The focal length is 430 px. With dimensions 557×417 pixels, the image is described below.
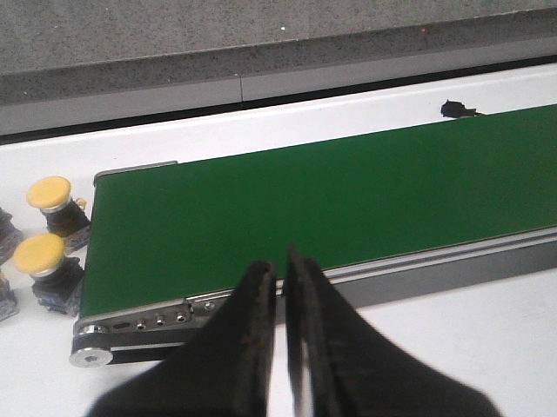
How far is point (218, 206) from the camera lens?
37.9 cm

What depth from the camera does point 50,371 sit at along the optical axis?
0.351 m

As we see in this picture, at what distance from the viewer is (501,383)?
33.3cm

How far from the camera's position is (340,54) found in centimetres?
55.9

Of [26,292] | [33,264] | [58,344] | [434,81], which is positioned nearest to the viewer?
[33,264]

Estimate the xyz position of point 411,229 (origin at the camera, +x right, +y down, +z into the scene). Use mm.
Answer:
(109, 33, 354)

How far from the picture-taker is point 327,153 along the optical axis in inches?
16.62

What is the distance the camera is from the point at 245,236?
35.5cm

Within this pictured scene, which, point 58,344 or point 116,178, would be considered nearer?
point 58,344

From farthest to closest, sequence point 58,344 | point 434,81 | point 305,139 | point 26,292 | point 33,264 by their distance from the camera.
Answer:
point 434,81
point 305,139
point 26,292
point 58,344
point 33,264

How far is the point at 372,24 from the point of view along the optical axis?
0.550 metres

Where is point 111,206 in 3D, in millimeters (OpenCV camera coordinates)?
(-149, 15, 382)

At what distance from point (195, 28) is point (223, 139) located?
14.8 centimetres

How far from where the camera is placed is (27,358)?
1.178ft

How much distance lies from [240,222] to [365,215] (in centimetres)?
10.7

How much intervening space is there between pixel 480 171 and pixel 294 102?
0.283 m

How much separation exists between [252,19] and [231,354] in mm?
559

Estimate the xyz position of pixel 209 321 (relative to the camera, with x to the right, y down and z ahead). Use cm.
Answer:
(-1.3, 2.5, 8.1)

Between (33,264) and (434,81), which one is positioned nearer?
(33,264)

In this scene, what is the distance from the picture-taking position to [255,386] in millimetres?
72

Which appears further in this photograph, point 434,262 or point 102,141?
point 102,141

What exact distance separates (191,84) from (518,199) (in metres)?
0.395

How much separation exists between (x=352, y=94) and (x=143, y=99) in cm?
28.8
